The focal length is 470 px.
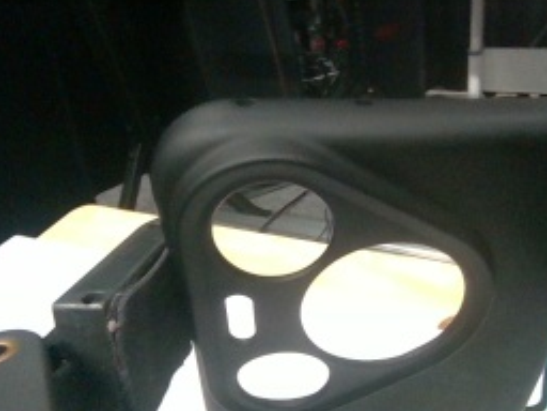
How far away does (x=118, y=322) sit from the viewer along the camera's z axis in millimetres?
71

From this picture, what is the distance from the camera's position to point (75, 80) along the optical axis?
143.3 cm

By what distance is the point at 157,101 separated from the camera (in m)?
1.572

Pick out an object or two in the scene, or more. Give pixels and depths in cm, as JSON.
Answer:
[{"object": "black phone case", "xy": [389, 277], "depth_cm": 45.1}]

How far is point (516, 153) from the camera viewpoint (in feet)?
0.220

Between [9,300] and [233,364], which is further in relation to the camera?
[9,300]

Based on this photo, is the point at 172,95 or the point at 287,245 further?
the point at 172,95

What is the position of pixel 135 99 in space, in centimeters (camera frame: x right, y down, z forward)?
(-41.6, -32.5, 150.2)

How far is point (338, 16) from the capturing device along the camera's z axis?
6.088ft

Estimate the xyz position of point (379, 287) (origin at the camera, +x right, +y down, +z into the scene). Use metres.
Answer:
(0.103, 0.080, 0.442)

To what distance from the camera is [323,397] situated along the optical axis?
0.090 metres

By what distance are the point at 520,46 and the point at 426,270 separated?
142.0 cm

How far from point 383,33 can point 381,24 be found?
0.031 metres

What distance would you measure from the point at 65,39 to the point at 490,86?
130.5 centimetres

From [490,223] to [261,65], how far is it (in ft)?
4.728

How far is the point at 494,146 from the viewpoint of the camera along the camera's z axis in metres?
0.067

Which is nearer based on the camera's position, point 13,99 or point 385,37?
point 13,99

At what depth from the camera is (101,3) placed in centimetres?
134.0
